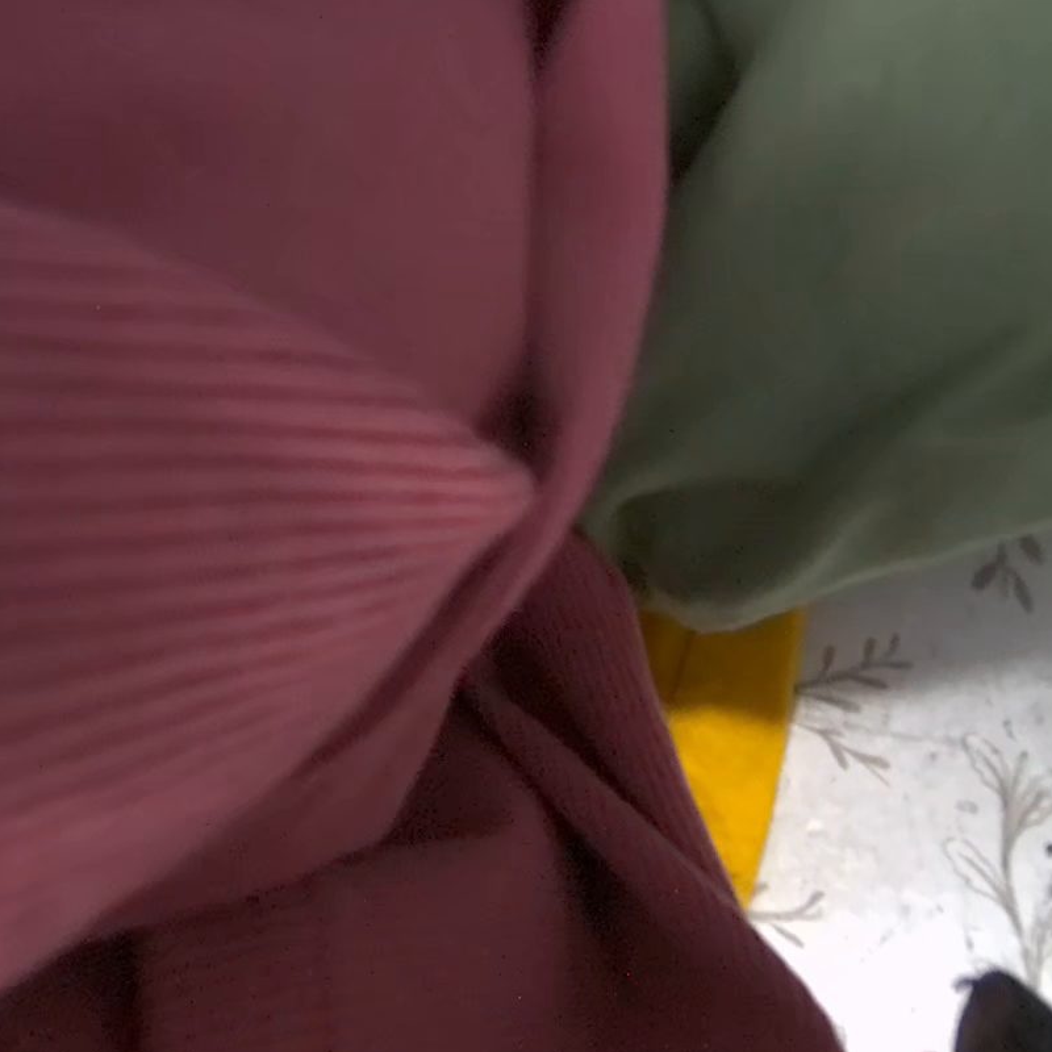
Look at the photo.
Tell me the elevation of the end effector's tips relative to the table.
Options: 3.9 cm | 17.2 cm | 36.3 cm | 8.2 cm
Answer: 8.2 cm
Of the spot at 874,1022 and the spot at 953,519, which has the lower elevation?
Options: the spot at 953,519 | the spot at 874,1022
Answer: the spot at 874,1022
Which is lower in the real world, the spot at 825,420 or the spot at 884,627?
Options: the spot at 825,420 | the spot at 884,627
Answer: the spot at 884,627
